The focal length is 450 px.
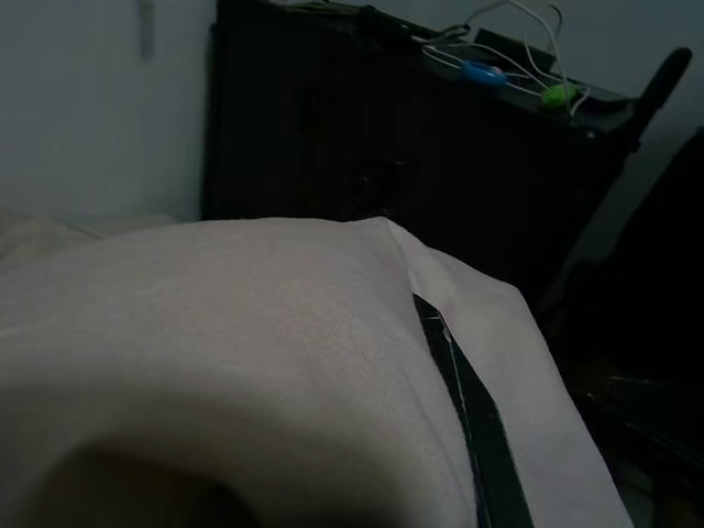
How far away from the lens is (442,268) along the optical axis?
0.132 m

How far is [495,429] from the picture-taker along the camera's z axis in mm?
67

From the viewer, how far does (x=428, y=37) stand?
748 millimetres

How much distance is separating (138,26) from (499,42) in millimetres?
600

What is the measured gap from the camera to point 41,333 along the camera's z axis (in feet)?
0.220

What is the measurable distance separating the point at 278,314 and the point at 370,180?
653mm

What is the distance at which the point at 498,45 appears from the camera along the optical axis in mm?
764

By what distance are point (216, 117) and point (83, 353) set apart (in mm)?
922

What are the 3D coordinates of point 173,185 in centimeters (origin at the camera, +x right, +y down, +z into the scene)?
(-37.7, -15.5, 91.9)

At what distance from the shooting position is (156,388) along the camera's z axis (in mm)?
62

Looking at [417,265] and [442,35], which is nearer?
[417,265]

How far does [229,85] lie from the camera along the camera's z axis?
86.0 centimetres

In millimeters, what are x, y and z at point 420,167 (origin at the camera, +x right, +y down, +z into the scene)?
(91, -133, 644)

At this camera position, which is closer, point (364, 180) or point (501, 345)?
point (501, 345)

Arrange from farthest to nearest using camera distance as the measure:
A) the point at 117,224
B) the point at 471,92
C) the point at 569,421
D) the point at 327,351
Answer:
1. the point at 117,224
2. the point at 471,92
3. the point at 569,421
4. the point at 327,351

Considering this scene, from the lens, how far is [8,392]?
0.064m

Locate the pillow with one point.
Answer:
(241, 331)
